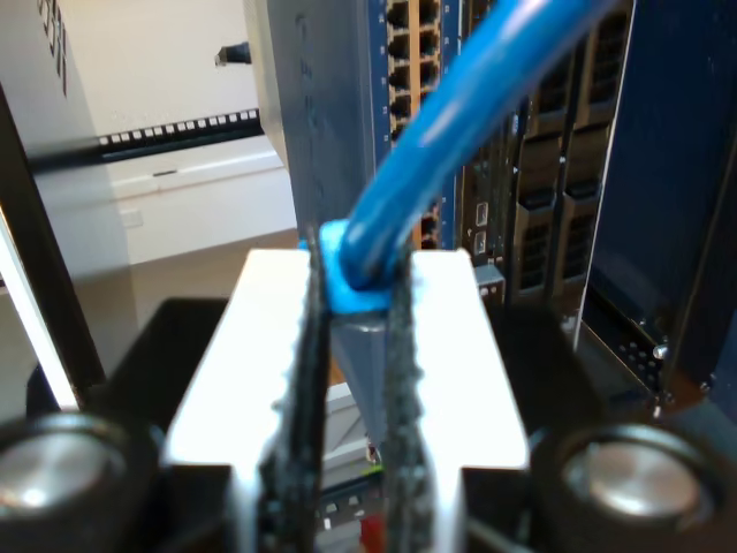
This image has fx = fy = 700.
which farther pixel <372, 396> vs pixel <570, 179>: pixel <372, 396>
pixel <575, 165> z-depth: 374 millimeters
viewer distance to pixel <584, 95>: 352 millimeters
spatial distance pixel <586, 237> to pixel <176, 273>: 3279 millimeters
